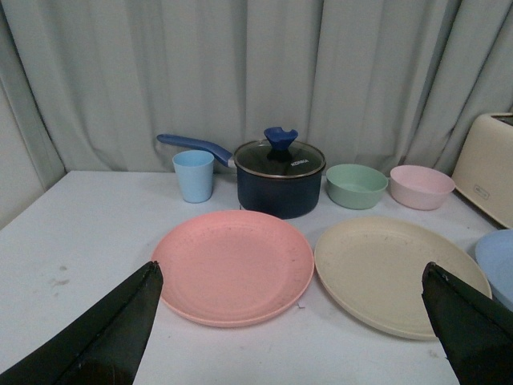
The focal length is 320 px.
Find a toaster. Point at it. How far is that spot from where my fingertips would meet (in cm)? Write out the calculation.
Where the fingertips would meet: at (284, 264), depth ≈ 10.2 cm
Toaster: at (483, 170), depth ≈ 58.8 cm
Forward = object depth - fingertip depth = 58.8 - 10.2 = 48.6 cm
Right of the fingertips ≈ 41.2 cm
Down from the fingertips ≈ -7.1 cm
Straight-line distance = √(forward² + right² + down²) = √(48.6² + 41.2² + (-7.1)²) = 64.1 cm
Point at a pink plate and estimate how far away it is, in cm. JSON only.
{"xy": [236, 266], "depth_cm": 46.0}
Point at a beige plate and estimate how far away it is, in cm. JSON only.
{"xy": [371, 260], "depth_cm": 47.3}
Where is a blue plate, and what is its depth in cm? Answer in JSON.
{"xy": [494, 248], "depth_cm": 48.6}
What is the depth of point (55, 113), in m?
0.62
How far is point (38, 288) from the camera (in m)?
0.43
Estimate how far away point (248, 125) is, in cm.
63.6
